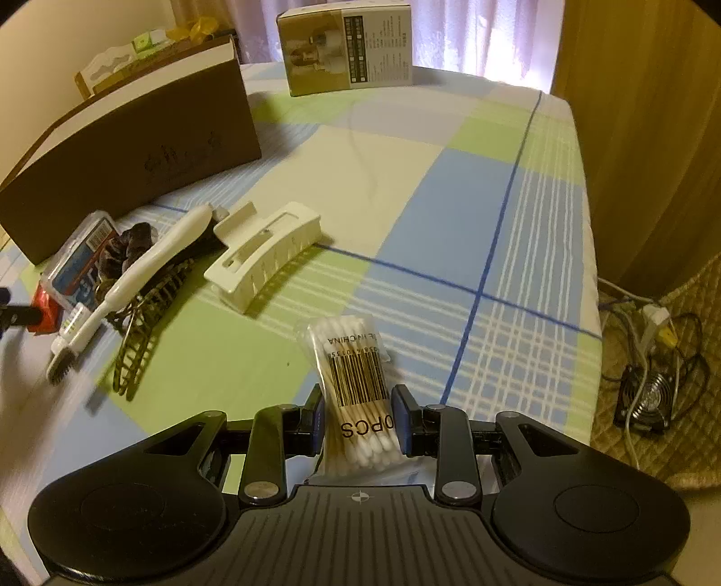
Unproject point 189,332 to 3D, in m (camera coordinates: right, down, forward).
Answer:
(-0.114, 0.015, 0.212)

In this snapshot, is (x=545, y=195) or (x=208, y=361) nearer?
(x=208, y=361)

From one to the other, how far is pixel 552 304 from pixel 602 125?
0.469m

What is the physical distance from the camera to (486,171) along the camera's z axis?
0.283 m

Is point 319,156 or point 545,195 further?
point 319,156

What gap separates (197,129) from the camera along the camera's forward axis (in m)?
0.271

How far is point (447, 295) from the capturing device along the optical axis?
0.694ft

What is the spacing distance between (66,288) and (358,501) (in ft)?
0.918

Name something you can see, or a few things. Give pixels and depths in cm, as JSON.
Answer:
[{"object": "checked tablecloth", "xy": [450, 180], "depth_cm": 27.6}, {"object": "white brush", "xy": [135, 275], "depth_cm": 19.4}]

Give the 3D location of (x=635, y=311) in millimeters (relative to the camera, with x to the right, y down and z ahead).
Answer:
(571, 1, 500)

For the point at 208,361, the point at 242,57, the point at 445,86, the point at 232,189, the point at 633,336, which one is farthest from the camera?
the point at 242,57

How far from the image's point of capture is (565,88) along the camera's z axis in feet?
1.241

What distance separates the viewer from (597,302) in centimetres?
19.8

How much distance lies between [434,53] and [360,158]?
4.011ft

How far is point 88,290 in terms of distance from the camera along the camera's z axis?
0.716ft

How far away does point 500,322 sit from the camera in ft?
0.647

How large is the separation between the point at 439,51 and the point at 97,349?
58.16 inches

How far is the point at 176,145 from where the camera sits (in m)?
0.275
